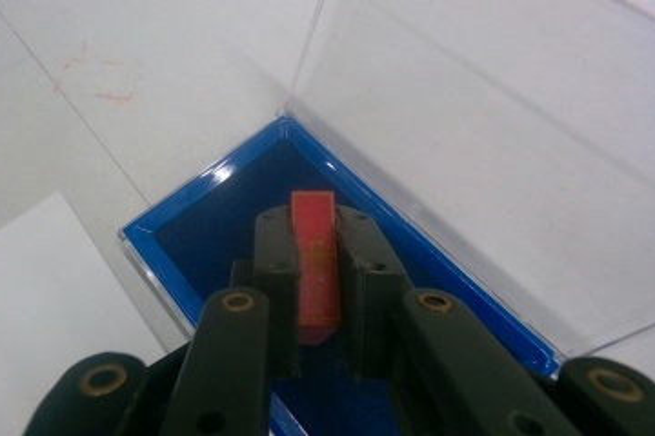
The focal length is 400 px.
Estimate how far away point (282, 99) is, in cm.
19.3
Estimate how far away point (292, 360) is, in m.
0.080
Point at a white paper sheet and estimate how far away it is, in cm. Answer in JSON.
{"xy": [22, 307], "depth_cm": 15.5}
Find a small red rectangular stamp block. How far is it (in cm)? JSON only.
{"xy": [312, 206], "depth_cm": 10.4}
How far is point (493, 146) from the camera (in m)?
0.177
